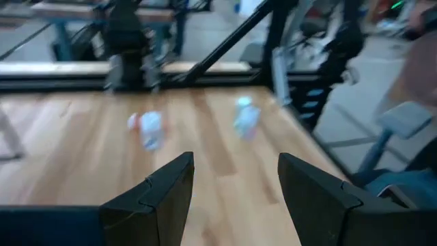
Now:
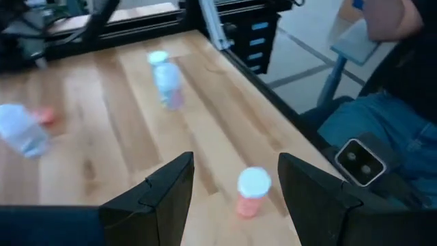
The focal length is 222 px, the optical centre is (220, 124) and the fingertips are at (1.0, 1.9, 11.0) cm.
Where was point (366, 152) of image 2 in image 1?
[399, 197]
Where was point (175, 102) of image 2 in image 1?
[248, 135]
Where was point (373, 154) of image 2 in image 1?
[404, 196]
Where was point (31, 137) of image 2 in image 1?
[151, 136]
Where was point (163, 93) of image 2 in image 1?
[241, 126]
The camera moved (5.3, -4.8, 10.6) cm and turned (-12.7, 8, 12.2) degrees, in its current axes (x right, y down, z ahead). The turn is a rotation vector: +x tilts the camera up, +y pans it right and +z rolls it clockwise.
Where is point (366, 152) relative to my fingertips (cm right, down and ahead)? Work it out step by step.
Match in image 1: (399, 197)
Lens distortion: small
Corrected for the turn = (399, 197) rotated by (12.7, -8, -12.2) degrees = (354, 110)
Disparity in y = 110 - 152 = -42 px
Pixels from centre = 110 - 124 = -14 px
Depth = (focal length * move down - pixels from centre * move ahead) / disparity = (222 * (-4.8) - (-14) * 10.6) / (-42) = (-1065.6 - (-148.4)) / (-42) = -917.2 / (-42) = 21.8 cm
Right of the camera ≈ 14.6 cm
Down from the camera ≈ 2.7 cm
From the fingertips = (right, down, depth) - fingertips = (14.6, 2.7, 21.8) - (1.0, 1.9, 11.0) = (13.6, 0.8, 10.8) cm
Between the fingers? no
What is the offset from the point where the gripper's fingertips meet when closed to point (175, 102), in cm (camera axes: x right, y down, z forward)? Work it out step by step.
Match in image 1: (248, 135)
Lens distortion: small
Corrected for the turn = (248, 135) rotated by (12.7, -8, -12.2) degrees = (214, 83)
Disparity in x = 214 - 175 = 39 px
Pixels from centre = 214 - 220 = -6 px
Depth = (focal length * move right - pixels from centre * move ahead) / disparity = (222 * 5.3 - (-6) * 10.6) / 39 = (1176.6 - (-63.6)) / 39 = 1240.2 / 39 = 31.8 cm
Right of the camera ≈ -6.4 cm
Down from the camera ≈ -3.3 cm
From the fingertips = (right, down, depth) - fingertips = (-6.4, -3.3, 31.8) - (1.0, 1.9, 11.0) = (-7.4, -5.2, 20.8) cm
Between the fingers? no
